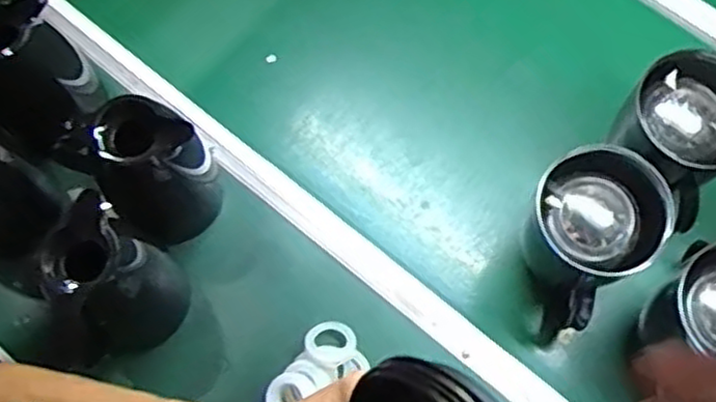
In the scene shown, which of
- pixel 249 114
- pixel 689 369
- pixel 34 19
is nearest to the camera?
pixel 689 369

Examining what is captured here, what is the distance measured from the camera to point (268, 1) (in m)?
1.026

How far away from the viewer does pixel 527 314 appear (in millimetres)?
872

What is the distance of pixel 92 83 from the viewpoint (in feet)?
3.039

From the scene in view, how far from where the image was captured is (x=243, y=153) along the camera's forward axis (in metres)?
0.916

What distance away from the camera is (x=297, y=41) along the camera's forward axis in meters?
0.977

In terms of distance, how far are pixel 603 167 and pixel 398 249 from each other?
0.268 metres

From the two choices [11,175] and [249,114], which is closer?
[11,175]

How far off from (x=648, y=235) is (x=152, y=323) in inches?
20.79

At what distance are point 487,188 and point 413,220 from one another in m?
0.098

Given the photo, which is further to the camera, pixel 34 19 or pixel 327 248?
pixel 327 248

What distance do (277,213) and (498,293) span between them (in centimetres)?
28.2

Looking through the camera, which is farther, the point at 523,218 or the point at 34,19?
the point at 523,218

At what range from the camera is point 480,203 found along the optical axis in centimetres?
88.9

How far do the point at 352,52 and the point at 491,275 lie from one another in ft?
1.112

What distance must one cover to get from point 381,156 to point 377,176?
0.026m

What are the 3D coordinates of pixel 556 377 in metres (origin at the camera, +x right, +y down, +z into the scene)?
(0.238, 0.212, 0.882)

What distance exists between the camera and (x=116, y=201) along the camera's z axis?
876 mm

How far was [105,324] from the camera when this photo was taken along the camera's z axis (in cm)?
81.1

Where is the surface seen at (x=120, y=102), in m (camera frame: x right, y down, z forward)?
(-0.234, -0.098, 0.729)

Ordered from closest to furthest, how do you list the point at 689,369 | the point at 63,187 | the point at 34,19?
the point at 689,369
the point at 34,19
the point at 63,187

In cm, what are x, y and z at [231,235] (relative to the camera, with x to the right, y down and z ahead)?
(-15.1, 4.2, 88.6)

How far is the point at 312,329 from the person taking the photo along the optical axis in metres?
0.821
